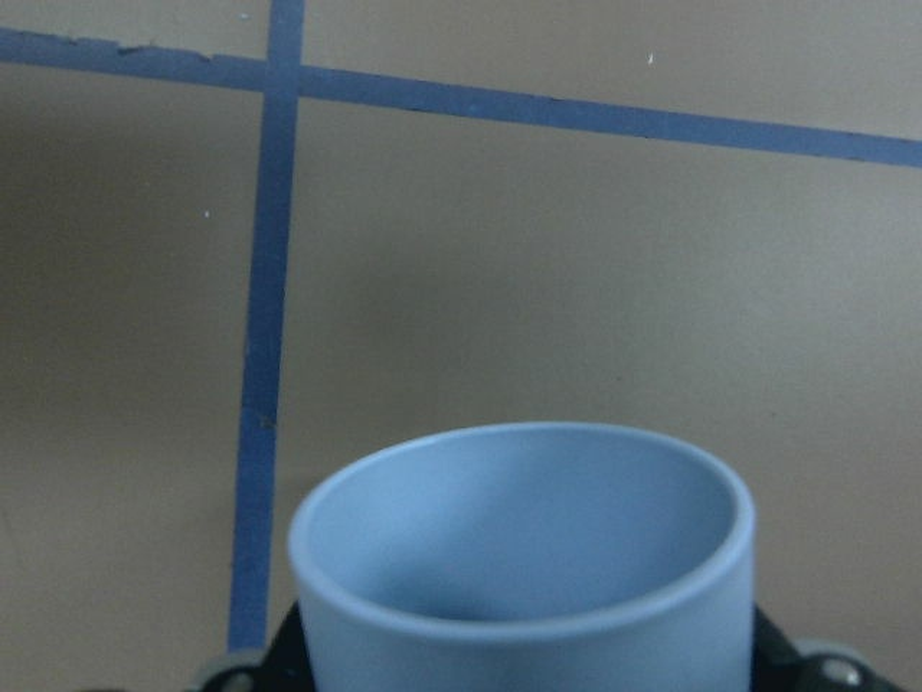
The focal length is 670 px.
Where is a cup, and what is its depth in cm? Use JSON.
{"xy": [516, 555], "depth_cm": 17.6}
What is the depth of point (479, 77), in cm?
20.9
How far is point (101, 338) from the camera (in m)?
0.183
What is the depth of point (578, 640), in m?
0.108
